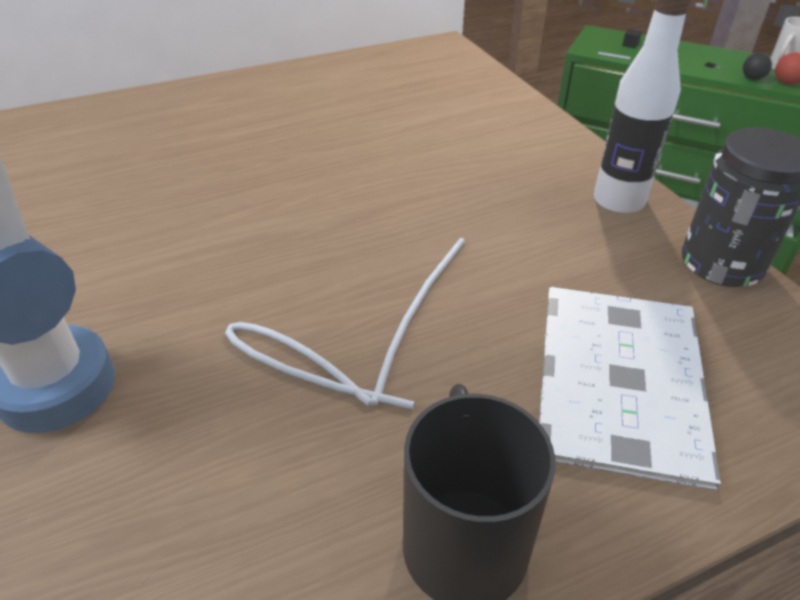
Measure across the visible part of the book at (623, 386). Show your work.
Real size ≈ 13.4 cm
Edges: (543, 376), (706, 398)
Size in pixels = √((706 − 543)² + (398 − 376)²) = 164 px
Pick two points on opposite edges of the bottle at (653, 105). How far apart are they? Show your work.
Real size ≈ 5.8 cm
Edges: (617, 95), (673, 112)
Size in pixels = √((673 − 617)² + (112 − 95)²) = 59 px
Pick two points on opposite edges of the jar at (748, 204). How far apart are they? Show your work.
Real size ≈ 15.1 cm
Edges: (719, 284), (776, 130)
Size in pixels = √((776 − 719)² + (284 − 130)²) = 164 px
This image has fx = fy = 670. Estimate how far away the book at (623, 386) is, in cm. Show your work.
Depth = focal length × real size ÷ size in pixels = 670 × 13.4 ÷ 164 = 54.7 cm
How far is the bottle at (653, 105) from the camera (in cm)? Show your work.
Depth = focal length × real size ÷ size in pixels = 670 × 5.8 ÷ 59 = 65.9 cm
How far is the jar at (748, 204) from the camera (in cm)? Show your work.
Depth = focal length × real size ÷ size in pixels = 670 × 15.1 ÷ 164 = 61.7 cm
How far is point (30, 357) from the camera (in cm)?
50.5
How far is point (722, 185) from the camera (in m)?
0.615
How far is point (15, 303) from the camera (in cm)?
46.0
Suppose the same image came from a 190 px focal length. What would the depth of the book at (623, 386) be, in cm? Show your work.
Depth = focal length × real size ÷ size in pixels = 190 × 13.4 ÷ 164 = 15.5 cm
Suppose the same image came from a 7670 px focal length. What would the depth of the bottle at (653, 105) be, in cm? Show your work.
Depth = focal length × real size ÷ size in pixels = 7670 × 5.8 ÷ 59 = 754.0 cm
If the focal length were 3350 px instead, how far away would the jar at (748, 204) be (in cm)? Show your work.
Depth = focal length × real size ÷ size in pixels = 3350 × 15.1 ÷ 164 = 308.4 cm
